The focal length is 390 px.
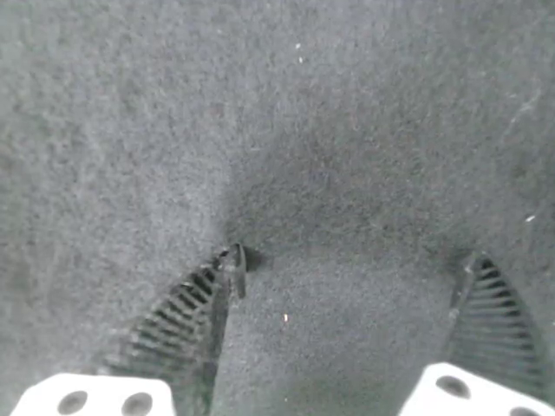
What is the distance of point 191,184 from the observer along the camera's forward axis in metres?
0.111

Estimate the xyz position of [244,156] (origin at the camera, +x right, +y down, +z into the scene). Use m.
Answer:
(-0.008, -0.013, 0.109)

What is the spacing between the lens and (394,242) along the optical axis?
12.0cm

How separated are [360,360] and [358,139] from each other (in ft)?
0.259

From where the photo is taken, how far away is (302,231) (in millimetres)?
118

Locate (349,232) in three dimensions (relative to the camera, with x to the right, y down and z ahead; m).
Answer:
(0.023, 0.009, 0.119)

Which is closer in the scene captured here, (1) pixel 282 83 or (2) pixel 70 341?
(1) pixel 282 83

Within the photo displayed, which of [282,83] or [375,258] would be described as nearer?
[282,83]

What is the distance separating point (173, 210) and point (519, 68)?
100 millimetres

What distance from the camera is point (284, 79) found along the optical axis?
0.101 metres

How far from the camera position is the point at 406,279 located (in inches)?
4.94

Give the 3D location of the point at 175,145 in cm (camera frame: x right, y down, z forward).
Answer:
(-2.6, -1.6, 10.7)

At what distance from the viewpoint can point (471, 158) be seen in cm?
11.0

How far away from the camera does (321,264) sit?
12.3cm

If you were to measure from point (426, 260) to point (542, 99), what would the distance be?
0.054m

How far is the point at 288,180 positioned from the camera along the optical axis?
11.2cm

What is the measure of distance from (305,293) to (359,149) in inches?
1.94

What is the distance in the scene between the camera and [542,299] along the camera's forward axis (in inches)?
5.10

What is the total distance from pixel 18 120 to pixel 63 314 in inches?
2.44

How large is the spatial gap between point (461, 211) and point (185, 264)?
0.084 metres

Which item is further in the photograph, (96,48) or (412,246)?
(412,246)
